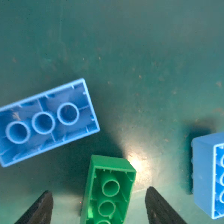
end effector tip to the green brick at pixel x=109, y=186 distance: 1.2cm
